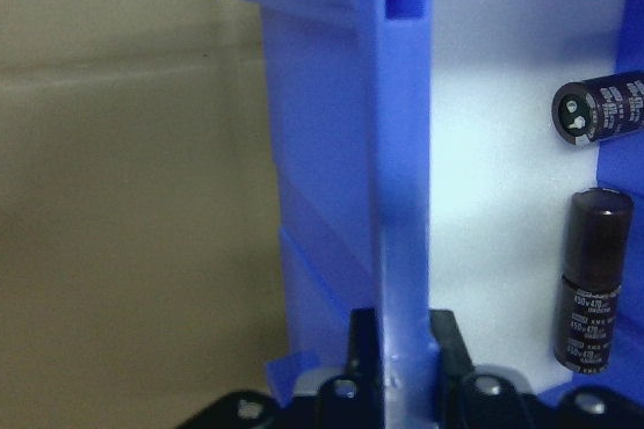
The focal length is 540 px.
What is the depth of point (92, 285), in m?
0.303
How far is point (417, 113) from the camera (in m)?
0.104
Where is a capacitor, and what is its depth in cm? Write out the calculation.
Position in the image: (595, 277)
Opposite edges: (574, 371), (604, 189)
Span in pixels = sqrt((604 - 574)^2 + (371 - 189)^2) = 184 px
True span ≈ 9.4 cm
Depth = focal length * true span / span in pixels = 540 * 9.4 / 184 = 27.6 cm
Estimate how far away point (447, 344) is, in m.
0.134
